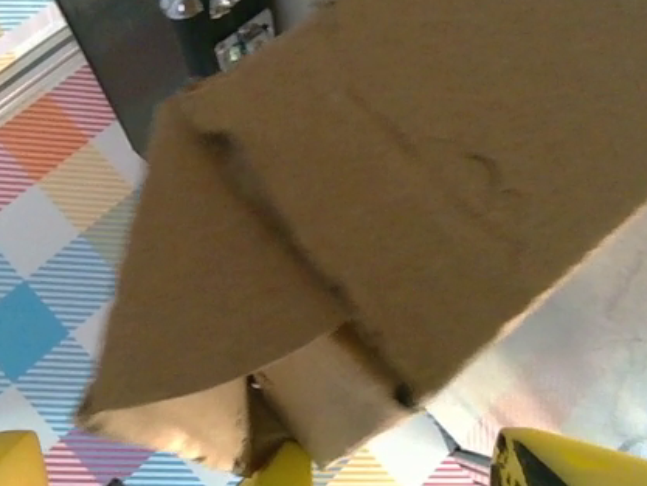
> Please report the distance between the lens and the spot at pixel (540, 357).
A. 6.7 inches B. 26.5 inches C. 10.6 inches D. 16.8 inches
D. 16.8 inches
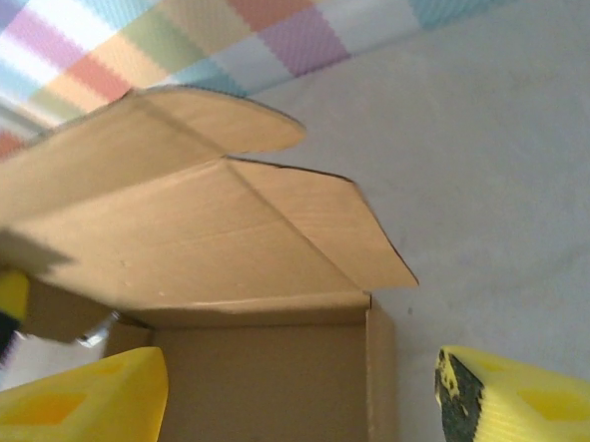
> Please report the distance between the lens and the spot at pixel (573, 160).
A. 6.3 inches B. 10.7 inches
B. 10.7 inches
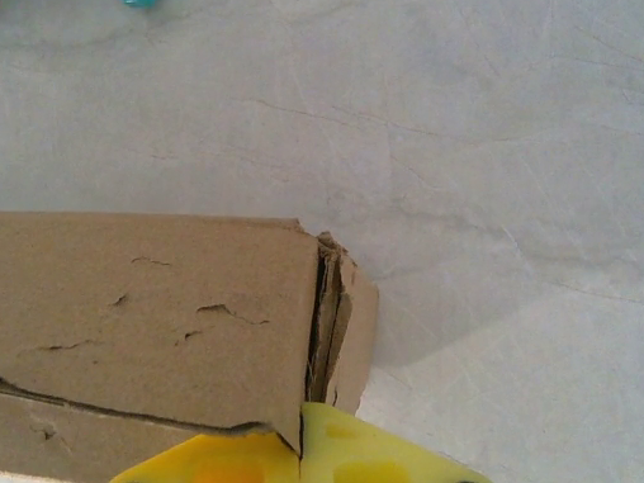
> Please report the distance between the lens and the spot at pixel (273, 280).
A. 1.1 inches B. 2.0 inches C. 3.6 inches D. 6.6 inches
C. 3.6 inches
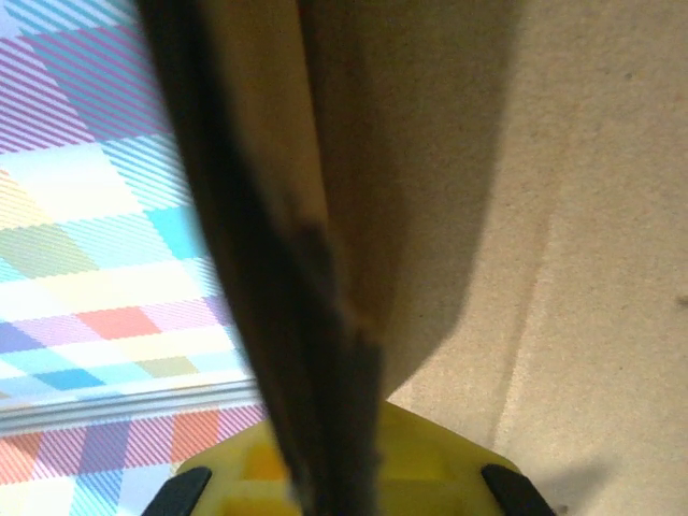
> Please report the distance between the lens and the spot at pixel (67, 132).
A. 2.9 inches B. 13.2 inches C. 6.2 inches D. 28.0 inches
B. 13.2 inches
